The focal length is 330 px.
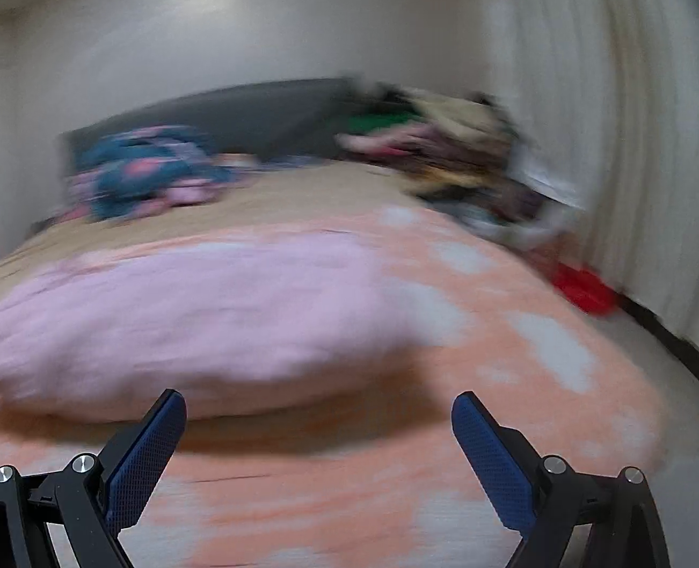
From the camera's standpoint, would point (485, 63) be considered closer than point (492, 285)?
No

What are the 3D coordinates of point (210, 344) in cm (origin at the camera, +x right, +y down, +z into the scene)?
(-11.1, 4.8, 24.6)

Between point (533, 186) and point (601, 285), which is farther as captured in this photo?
point (533, 186)

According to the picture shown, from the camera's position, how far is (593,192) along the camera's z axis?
1.131m

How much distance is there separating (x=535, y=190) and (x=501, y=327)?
4.286 ft

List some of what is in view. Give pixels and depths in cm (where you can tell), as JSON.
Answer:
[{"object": "dark baseboard", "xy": [670, 337]}, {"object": "tan blanket", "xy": [300, 193], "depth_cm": 113.3}, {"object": "plain off-white wall", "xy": [224, 21]}]

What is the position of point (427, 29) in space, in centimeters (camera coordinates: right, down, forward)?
(69.0, -208.4, 204.5)

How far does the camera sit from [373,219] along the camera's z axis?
0.793m

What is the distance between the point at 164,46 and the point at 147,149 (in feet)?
3.784

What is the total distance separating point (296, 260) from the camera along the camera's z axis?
0.327 m

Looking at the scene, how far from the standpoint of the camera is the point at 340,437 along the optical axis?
0.871 feet

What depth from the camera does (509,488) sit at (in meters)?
0.066

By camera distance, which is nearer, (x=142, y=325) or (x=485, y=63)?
(x=142, y=325)

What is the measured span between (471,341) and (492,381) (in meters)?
0.065

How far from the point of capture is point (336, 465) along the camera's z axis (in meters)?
0.241

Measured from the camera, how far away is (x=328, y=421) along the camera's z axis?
0.282m

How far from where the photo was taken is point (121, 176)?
3.628ft

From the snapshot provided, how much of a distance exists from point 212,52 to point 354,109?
116.1 cm
